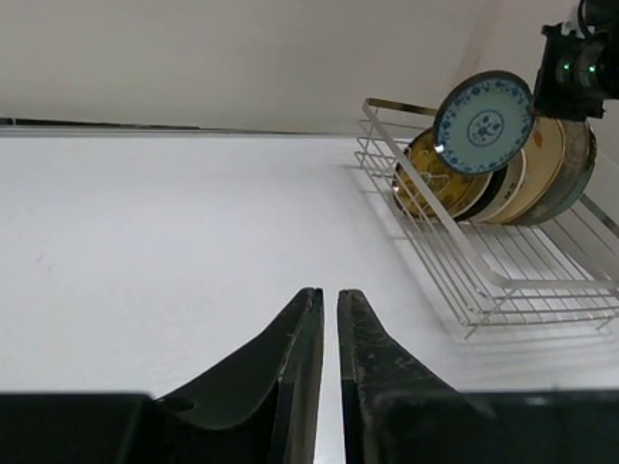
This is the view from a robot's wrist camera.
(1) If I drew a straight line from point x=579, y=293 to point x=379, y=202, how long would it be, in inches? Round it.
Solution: 13 inches.
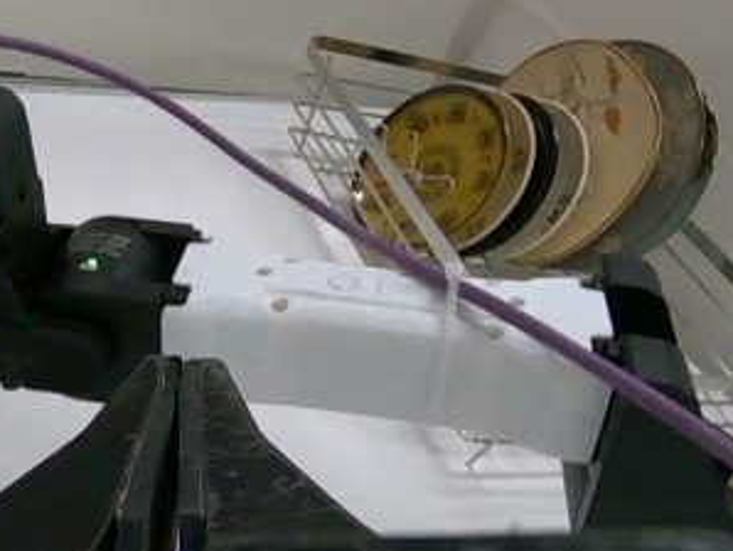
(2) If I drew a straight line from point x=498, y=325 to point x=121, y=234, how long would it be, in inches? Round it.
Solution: 6 inches.
